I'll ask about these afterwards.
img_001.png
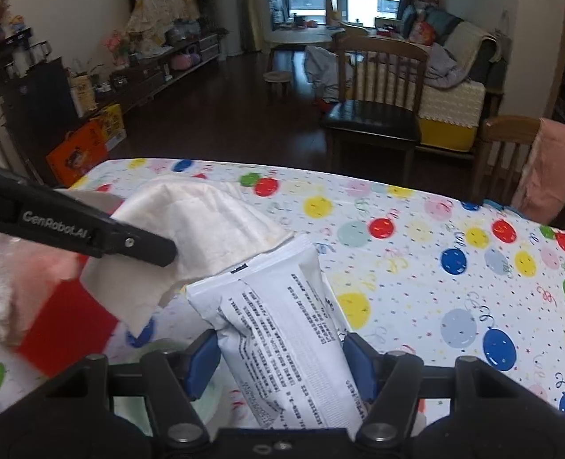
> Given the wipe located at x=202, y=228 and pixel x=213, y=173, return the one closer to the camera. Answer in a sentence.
Of the wipe located at x=202, y=228 and pixel x=213, y=173, the shallower in depth is the wipe located at x=202, y=228.
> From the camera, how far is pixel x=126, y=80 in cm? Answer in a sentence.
In this image, the depth of pixel x=126, y=80 is roughly 251.1 centimetres.
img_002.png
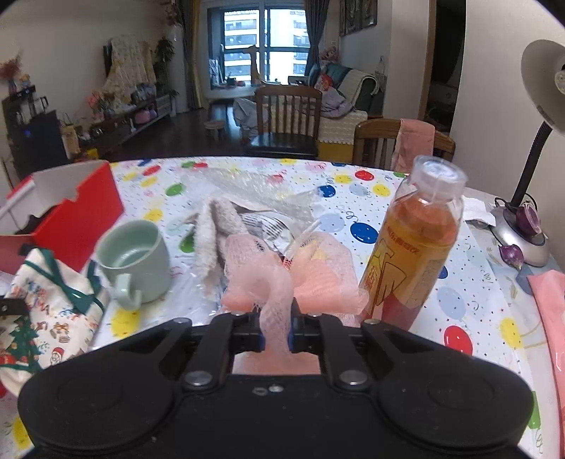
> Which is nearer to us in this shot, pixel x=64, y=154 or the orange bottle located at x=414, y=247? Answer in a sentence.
The nearer to the camera, of pixel x=64, y=154 and the orange bottle located at x=414, y=247, is the orange bottle located at x=414, y=247.
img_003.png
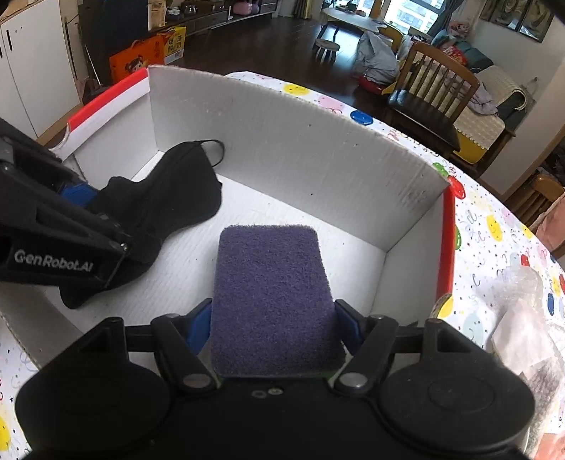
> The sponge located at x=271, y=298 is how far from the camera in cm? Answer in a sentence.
Judging by eye, the sponge located at x=271, y=298 is 13.4 centimetres from the camera.
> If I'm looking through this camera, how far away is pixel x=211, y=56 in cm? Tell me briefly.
The camera sees pixel x=211, y=56 at a depth of 194.3 centimetres.
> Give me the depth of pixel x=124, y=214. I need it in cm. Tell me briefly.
The z-distance from the camera to pixel x=124, y=214 is 13.3 centimetres.
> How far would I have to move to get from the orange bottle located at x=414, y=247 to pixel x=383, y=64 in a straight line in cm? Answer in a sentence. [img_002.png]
The orange bottle located at x=414, y=247 and pixel x=383, y=64 sit about 204.5 centimetres from each other.
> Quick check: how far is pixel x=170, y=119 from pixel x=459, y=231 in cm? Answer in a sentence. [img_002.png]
Taking depth into account, pixel x=170, y=119 and pixel x=459, y=231 are 440.0 centimetres apart.
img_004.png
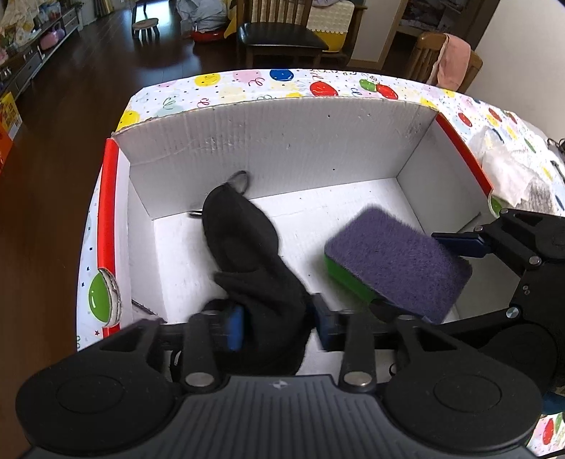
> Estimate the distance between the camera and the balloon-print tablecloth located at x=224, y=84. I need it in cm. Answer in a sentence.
In this image, the depth of the balloon-print tablecloth located at x=224, y=84 is roughly 34.3 centimetres.
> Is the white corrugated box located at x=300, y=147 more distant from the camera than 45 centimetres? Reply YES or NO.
NO
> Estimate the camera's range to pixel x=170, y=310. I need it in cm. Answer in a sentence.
Seen from the camera, pixel x=170, y=310 lies at a depth of 19.5 centimetres.
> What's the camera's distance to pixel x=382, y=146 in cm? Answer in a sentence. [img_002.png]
Seen from the camera, pixel x=382, y=146 lies at a depth of 93.3 centimetres.
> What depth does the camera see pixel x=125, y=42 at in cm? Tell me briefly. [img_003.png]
Pixel x=125, y=42 appears at a camera distance of 129.4 centimetres.
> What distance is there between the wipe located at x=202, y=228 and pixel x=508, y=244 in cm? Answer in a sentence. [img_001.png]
As the crow flies, the wipe located at x=202, y=228 to pixel x=508, y=244 is 41.9 centimetres.
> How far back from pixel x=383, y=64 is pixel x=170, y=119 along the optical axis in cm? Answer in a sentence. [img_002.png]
Compared with pixel x=383, y=64, pixel x=170, y=119 is farther from the lens by 218.5 centimetres.
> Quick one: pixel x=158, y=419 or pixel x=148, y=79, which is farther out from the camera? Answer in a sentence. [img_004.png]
Of pixel x=148, y=79 and pixel x=158, y=419, the more remote from the camera is pixel x=148, y=79.
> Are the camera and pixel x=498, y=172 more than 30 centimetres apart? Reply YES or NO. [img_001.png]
YES
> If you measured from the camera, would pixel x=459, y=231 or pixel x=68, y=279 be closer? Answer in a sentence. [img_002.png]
Of pixel x=459, y=231 and pixel x=68, y=279, the shallower in depth is pixel x=68, y=279.
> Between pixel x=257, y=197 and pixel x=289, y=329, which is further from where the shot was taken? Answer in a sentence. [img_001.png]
Of pixel x=289, y=329 and pixel x=257, y=197, the more remote from the camera is pixel x=257, y=197.
